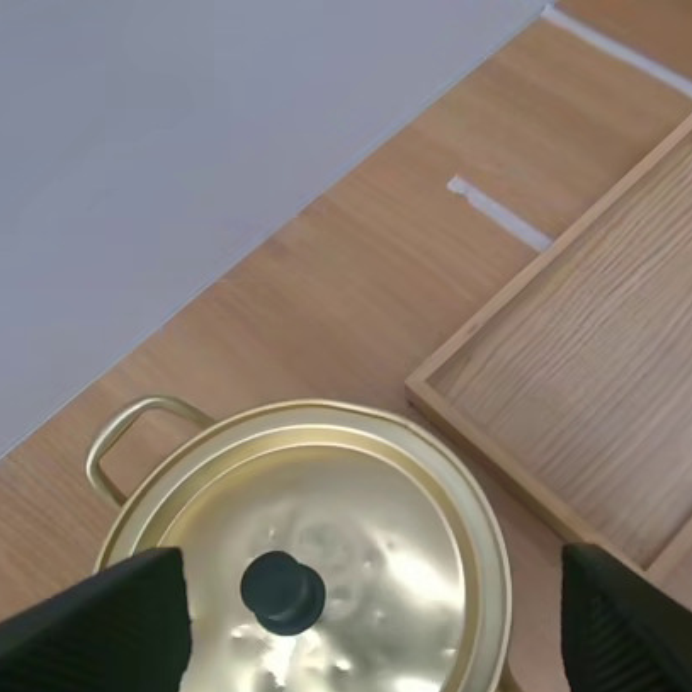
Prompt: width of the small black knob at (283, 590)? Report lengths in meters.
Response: roughly 0.024 meters

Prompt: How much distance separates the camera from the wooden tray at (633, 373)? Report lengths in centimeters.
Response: It's 35.6 centimeters away.

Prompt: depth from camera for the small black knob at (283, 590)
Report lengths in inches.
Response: Somewhere near 9.1 inches.

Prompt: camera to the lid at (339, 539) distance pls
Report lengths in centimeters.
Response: 26.4 centimeters.

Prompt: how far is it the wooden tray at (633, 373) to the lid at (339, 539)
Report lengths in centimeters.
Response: It comes to 18.5 centimeters.

